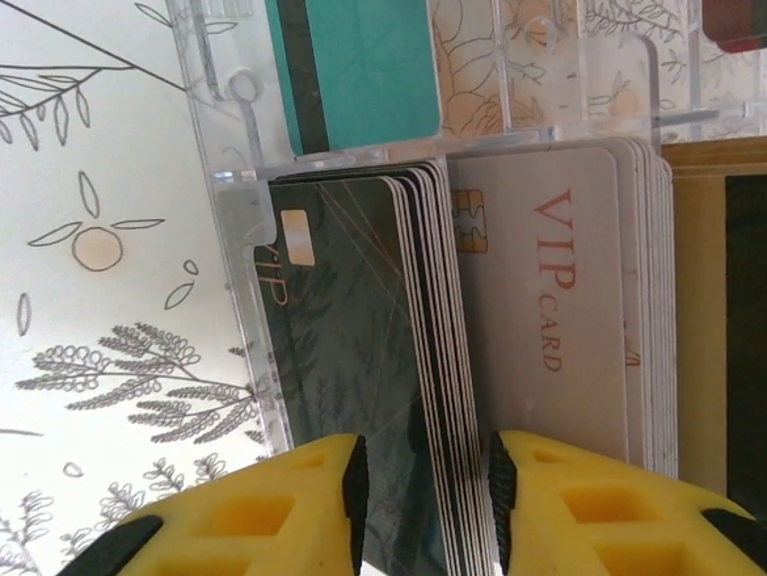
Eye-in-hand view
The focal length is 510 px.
Question: Report the horizontal and vertical correction that brings the gripper in line with the thin credit card seen at <348, 8>.
Answer: 1.9 centimeters to the left, then 7.5 centimeters up

Question: Report the horizontal and vertical correction that brings the gripper in line with the beige credit card seen at <538, 225>.
Answer: 1.7 centimeters to the right, then 4.3 centimeters up

Question: Determine if the end effector, advanced 3.9 centimeters along its pointing direction, would still be short of the thin credit card seen at <348, 8>. (Y/N)
Answer: Y

Question: Please tell me the depth of the beige credit card seen at <538, 225> as seen from the camera.
Answer: 7.9 centimeters

